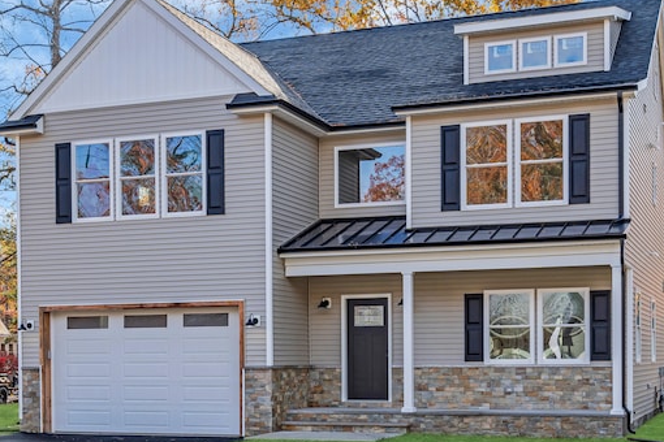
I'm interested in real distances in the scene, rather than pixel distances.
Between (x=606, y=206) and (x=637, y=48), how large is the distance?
3.63m

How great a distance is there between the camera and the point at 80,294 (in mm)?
18785

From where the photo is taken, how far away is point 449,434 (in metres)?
16.7

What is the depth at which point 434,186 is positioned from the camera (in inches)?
714

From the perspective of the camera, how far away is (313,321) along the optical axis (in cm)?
1900

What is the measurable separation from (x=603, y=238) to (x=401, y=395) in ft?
15.5

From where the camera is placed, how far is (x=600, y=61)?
1839 centimetres

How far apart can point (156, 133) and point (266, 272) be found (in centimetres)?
332

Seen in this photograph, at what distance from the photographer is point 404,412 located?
17.2 metres

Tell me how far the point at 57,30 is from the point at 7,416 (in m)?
12.7

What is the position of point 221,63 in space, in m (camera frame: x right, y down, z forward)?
(-1.94, -2.79, 18.08)

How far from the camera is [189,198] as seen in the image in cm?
1822

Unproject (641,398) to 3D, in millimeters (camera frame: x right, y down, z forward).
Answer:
(5713, 3284, 18910)

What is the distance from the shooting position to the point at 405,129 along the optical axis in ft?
62.1

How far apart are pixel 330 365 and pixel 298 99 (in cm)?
535

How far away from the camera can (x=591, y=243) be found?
1624 centimetres

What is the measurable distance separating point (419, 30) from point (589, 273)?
785 centimetres

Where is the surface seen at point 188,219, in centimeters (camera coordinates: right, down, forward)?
(-255, -3, 1811)
